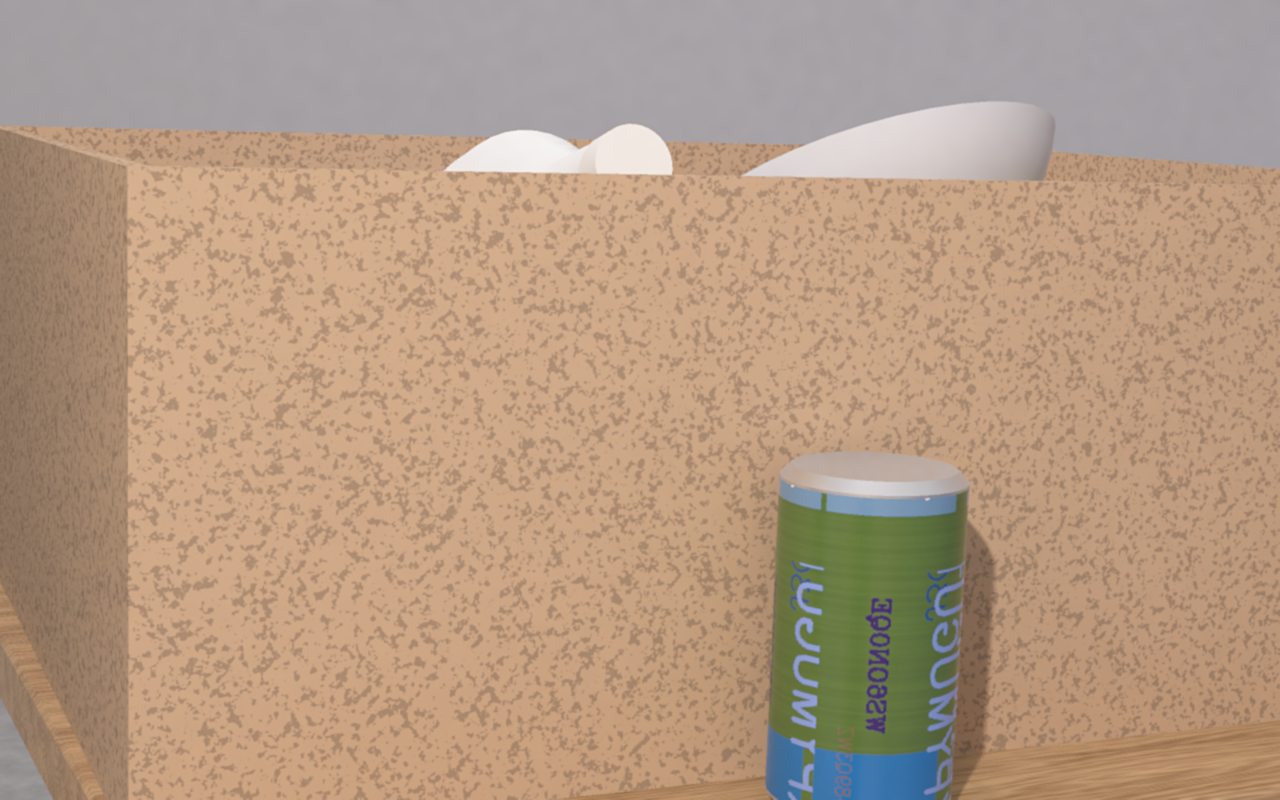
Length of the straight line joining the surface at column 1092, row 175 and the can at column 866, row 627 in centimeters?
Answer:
55.0 centimetres
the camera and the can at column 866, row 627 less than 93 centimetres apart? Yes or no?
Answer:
yes
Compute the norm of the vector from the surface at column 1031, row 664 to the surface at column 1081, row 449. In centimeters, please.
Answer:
8.6 centimetres
